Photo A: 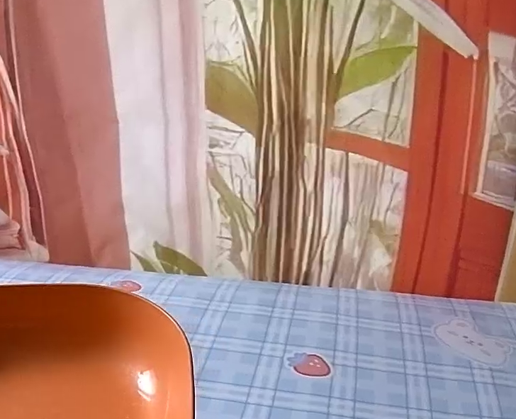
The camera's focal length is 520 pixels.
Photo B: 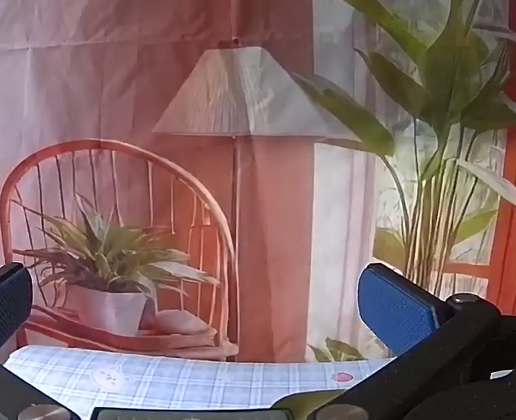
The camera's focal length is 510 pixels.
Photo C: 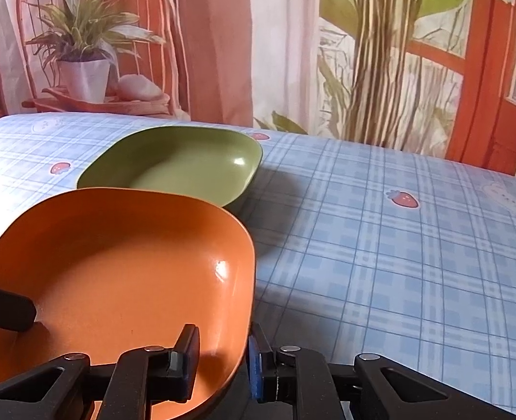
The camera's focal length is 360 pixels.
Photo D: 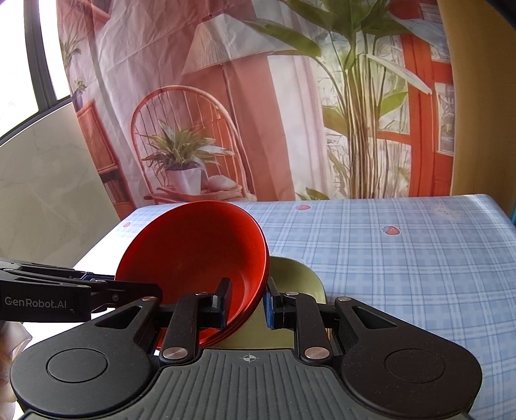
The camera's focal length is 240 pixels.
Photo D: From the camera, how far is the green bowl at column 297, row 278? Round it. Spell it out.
twenty-eight centimetres

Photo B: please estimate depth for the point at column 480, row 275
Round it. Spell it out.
sixty-eight centimetres

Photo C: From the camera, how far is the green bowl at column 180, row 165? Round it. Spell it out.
thirty-five centimetres

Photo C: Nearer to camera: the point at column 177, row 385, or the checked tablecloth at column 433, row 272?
the point at column 177, row 385

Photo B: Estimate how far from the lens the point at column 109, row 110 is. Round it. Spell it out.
sixty-four centimetres

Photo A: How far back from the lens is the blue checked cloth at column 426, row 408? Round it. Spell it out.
thirty-two centimetres

